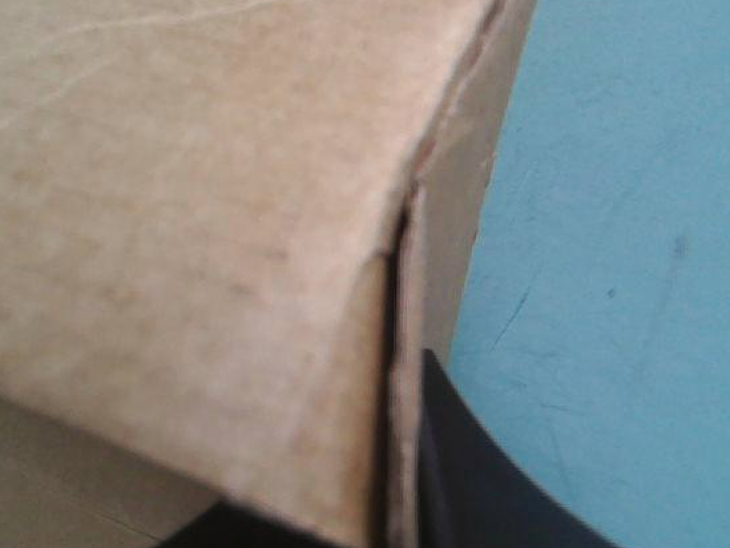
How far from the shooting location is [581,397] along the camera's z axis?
27.5 centimetres

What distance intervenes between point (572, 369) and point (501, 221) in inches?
2.75

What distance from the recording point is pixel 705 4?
311 millimetres

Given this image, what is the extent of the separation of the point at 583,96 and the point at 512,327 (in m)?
0.12

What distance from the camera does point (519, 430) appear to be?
0.27 meters

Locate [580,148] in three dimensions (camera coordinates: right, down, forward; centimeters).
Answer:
(9.9, -5.8, 29.9)

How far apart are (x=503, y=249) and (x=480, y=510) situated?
0.743 feet

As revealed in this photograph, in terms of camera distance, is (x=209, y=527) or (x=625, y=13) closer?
(x=209, y=527)

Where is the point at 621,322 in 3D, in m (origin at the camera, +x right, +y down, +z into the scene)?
(0.109, 0.020, 0.280)

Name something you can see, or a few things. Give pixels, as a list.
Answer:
- board [192,176]

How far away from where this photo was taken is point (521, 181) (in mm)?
298

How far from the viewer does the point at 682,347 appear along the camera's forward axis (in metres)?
0.28

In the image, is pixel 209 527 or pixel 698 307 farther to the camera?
pixel 698 307

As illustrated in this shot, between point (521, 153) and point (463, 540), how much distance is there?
0.26 metres

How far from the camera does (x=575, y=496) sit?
267 mm

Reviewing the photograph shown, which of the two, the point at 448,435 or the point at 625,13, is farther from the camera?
the point at 625,13

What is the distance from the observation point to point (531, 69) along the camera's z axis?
31.0 centimetres

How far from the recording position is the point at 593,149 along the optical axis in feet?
0.98
